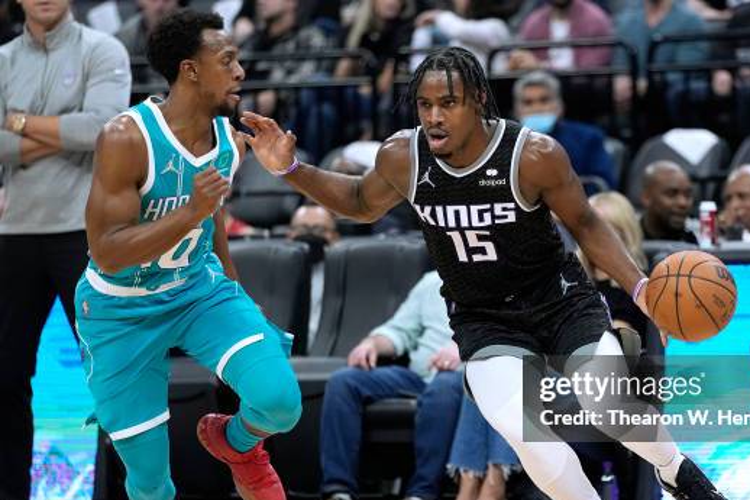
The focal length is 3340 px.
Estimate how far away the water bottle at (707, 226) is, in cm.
1670.7
